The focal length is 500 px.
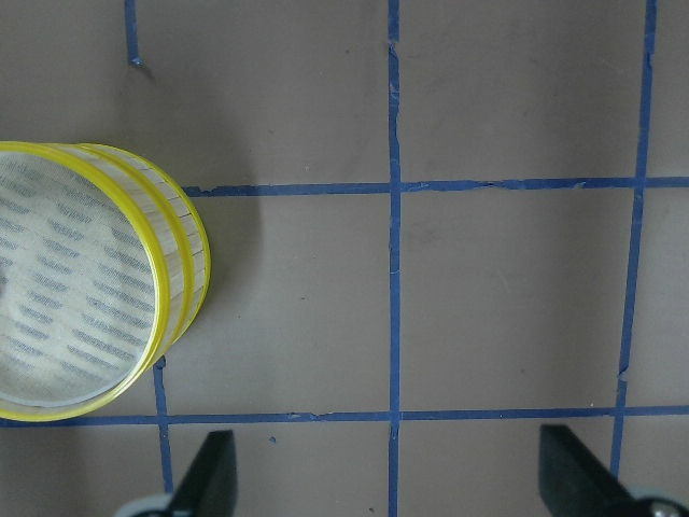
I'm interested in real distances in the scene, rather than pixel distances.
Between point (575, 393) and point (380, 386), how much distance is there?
20.4cm

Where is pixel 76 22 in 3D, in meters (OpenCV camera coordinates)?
(-0.250, -0.219, 0.461)

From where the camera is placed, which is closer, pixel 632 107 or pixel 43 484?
pixel 632 107

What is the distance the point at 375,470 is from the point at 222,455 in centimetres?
45.3

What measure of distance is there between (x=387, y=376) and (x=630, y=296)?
10.17 inches

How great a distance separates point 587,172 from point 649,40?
13.1 cm

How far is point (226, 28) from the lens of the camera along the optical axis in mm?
462

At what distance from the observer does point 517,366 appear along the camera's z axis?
0.519 meters

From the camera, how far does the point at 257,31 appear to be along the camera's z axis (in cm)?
46.2

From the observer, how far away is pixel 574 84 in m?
0.466

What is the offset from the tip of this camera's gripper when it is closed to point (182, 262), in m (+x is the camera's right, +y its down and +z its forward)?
(-0.151, -0.054, 0.265)

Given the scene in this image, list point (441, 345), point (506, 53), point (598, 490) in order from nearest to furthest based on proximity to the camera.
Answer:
1. point (598, 490)
2. point (506, 53)
3. point (441, 345)

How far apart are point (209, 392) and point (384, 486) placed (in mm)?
215

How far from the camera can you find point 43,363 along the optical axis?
0.430 metres

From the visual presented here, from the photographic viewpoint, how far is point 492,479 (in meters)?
0.543

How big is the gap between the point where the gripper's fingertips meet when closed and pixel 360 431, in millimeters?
394

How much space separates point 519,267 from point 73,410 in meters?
0.419

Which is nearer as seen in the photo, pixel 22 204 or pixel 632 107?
pixel 22 204

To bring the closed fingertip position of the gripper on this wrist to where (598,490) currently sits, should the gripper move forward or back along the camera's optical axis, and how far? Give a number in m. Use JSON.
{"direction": "back", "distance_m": 0.048}

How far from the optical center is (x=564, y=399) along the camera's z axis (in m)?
0.525

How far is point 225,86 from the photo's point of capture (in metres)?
0.471

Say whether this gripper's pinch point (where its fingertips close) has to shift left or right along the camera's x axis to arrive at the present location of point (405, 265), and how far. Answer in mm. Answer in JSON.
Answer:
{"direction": "right", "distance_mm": 47}

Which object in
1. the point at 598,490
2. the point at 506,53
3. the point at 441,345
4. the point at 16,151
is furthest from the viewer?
the point at 441,345

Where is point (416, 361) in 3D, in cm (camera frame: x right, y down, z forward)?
(7.2, 10.6, 51.9)

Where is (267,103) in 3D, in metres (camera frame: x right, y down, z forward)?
(-0.075, -0.146, 0.473)

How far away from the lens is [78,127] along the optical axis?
0.478m

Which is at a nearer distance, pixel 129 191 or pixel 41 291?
pixel 129 191
